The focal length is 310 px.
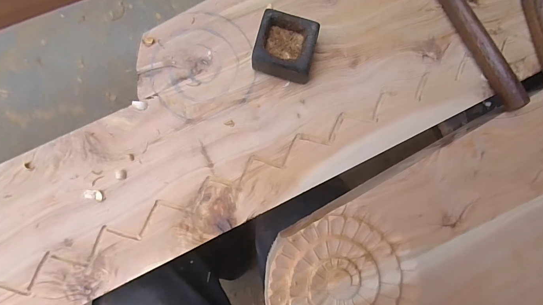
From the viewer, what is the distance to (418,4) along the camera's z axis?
282 millimetres

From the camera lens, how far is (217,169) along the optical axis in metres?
0.258

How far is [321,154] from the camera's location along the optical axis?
0.858 feet

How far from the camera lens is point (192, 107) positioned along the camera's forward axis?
0.267 m

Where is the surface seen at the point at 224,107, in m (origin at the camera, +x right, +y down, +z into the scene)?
(-0.040, -0.038, 0.267)

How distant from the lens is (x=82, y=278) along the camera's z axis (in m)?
0.246

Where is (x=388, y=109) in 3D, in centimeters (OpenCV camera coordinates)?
(10.3, -3.8, 26.8)

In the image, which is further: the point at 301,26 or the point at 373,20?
the point at 373,20

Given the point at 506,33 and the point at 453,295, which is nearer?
the point at 453,295

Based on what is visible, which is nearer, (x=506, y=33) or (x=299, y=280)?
(x=299, y=280)

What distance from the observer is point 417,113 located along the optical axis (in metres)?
0.267

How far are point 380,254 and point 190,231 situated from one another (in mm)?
157

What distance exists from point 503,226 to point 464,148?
0.244 ft

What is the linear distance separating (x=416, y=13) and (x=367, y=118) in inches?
4.44

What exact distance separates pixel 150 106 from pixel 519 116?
0.323 meters

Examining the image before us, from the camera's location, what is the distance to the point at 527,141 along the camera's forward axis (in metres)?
0.266

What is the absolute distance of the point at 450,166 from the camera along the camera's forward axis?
0.260m

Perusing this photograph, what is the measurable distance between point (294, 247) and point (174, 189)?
109mm

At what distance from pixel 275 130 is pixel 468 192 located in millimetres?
174

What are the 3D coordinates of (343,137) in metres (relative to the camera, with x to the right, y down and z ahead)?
(0.062, -0.013, 0.264)

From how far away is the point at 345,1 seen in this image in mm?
281
